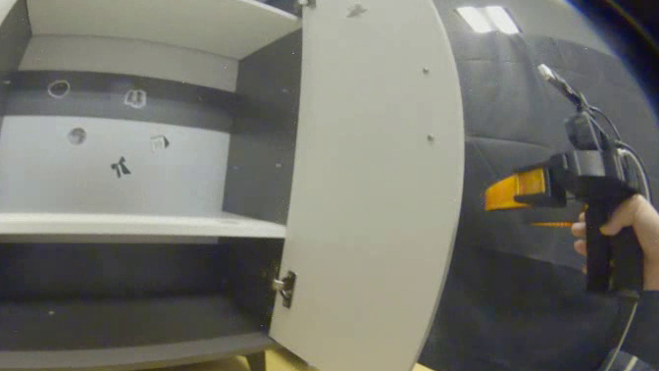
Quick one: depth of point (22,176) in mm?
386

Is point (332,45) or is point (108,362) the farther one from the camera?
point (332,45)

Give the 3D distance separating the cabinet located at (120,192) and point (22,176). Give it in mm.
215

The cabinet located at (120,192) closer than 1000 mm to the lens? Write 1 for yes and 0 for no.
1

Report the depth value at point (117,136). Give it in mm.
528

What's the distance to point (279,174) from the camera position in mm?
550

